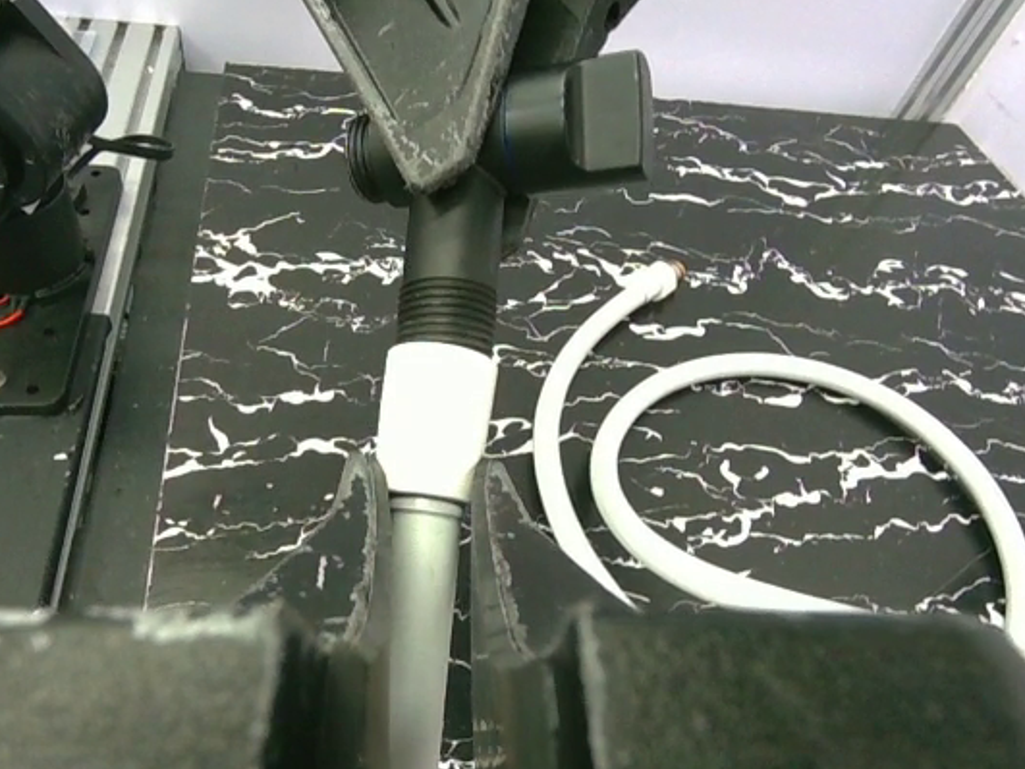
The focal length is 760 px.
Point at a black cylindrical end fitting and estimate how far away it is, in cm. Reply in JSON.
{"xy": [448, 310], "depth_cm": 14.4}
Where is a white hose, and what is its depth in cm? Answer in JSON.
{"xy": [719, 588], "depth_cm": 34.0}
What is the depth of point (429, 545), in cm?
13.2
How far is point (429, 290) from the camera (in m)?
0.14
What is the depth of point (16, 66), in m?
0.33
